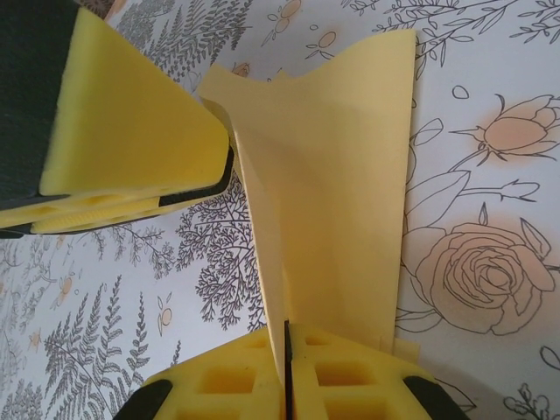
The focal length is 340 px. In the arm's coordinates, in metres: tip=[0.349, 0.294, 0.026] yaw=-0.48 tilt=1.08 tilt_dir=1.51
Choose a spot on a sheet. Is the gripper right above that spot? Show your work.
Sheet: pixel (340, 175)
Where the gripper would land: (313, 344)
Gap right in the picture: about 0.018 m
Gap up in the picture: about 0.051 m
Picture right, in the arm's axes = (cos(yaw), sin(yaw)) = (cos(-0.48), sin(-0.48)) = (0.887, -0.462)
Picture up, in the arm's axes = (-sin(yaw), cos(yaw)) = (0.462, 0.887)
Move = gap right * picture right + gap up * picture up = 0.018 * (0.887, -0.462) + 0.051 * (0.462, 0.887) = (0.040, 0.037) m
Goal = tip + move = (0.349, 0.294) + (0.040, 0.037) = (0.389, 0.331) m
Length of the move = sqrt(0.040^2 + 0.037^2) = 0.054 m
Lined up (within 0.02 m)? 0.054 >= 0.02, so no
